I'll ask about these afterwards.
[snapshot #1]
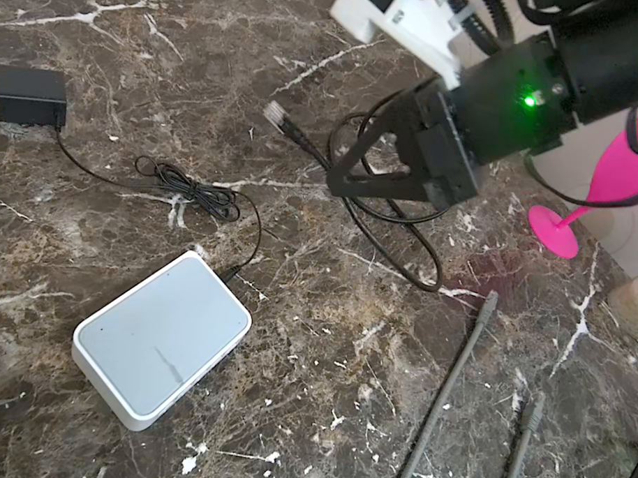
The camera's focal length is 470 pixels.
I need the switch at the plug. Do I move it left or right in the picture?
right
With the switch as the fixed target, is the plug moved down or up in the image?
down
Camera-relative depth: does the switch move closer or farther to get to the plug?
farther
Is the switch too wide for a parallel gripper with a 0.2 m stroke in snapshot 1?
nope
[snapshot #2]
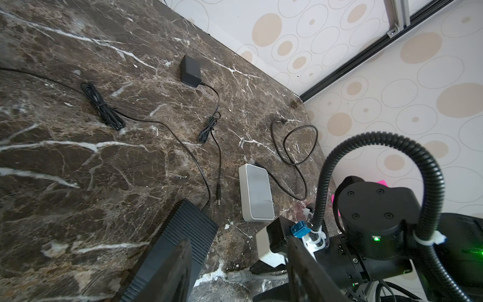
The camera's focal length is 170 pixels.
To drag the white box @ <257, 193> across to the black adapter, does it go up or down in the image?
up
